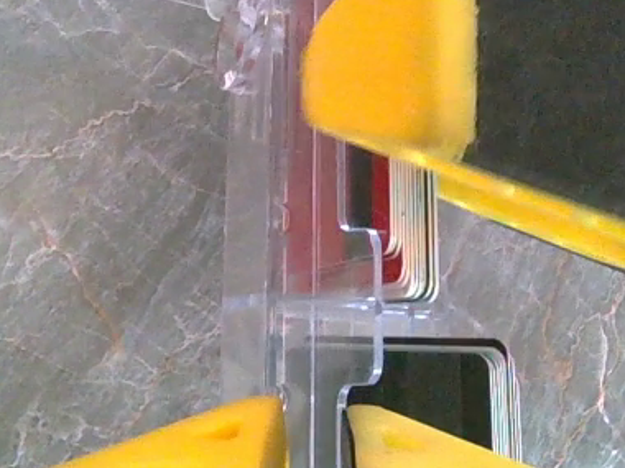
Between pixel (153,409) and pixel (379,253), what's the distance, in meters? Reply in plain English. As the crow flies, pixel (153,409) to pixel (379,253) is 0.112 m.
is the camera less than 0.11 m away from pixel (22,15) No
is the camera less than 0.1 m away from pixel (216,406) No
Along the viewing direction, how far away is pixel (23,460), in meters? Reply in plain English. Pixel (23,460) appears at a camera distance of 0.166 m.
